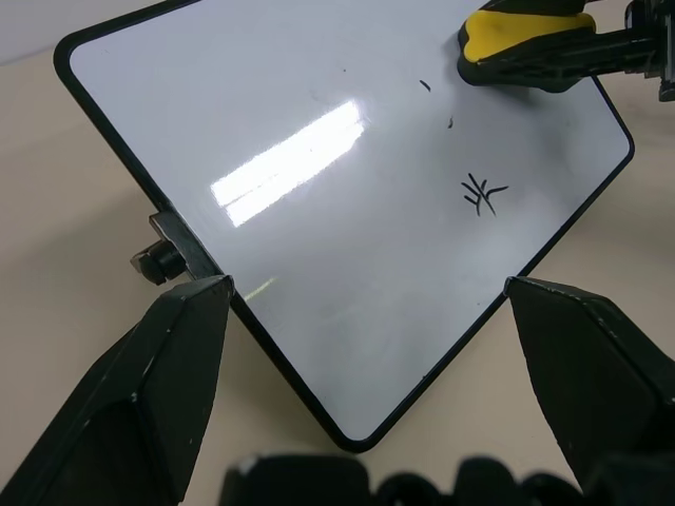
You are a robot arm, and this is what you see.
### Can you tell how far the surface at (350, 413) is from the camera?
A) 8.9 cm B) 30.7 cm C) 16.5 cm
C

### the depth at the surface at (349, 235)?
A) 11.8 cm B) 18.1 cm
B

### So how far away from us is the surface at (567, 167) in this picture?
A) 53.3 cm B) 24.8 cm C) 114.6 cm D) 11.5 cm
B

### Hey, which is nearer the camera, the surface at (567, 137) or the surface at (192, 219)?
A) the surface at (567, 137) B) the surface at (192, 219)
B

